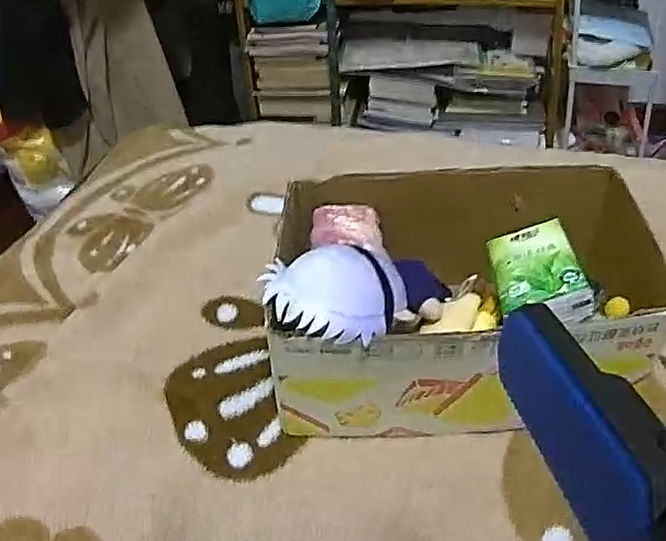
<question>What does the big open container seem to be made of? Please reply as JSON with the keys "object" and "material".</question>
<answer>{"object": "open container", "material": "cardboard"}</answer>
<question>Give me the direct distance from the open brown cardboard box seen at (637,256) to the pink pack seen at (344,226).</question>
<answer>Approximately 20.2 cm.</answer>
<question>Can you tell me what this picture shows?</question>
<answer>An open box holding a pale lavender plush, a pink pack, a green package and other small items sits on a tan and brown patterned blanket, with shelves of stacked papers and books behind it.</answer>
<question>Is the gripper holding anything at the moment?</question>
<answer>No, the gripper doesn't appear to be holding anything.</answer>
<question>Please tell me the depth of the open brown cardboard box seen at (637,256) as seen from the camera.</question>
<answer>It's roughly 38.0 cm from the lens.</answer>
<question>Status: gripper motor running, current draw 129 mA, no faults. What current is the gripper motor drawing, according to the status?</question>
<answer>The gripper motor is drawing 129 mA.</answer>
